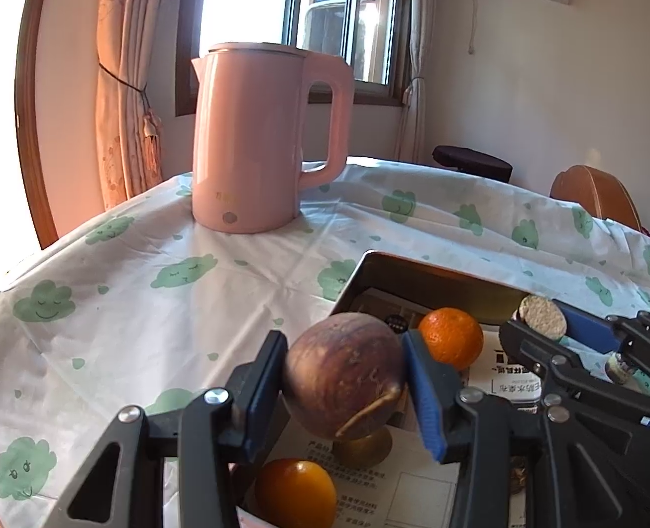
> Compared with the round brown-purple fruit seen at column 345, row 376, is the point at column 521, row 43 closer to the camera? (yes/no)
no
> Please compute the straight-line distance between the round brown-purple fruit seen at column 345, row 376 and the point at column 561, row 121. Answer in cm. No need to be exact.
263 cm
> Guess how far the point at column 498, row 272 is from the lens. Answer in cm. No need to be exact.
29 cm
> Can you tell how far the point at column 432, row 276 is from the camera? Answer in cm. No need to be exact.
22 cm
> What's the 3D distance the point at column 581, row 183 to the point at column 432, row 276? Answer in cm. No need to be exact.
160 cm
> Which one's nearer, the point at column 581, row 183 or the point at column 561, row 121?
the point at column 581, row 183
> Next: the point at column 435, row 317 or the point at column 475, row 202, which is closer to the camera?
the point at column 435, row 317
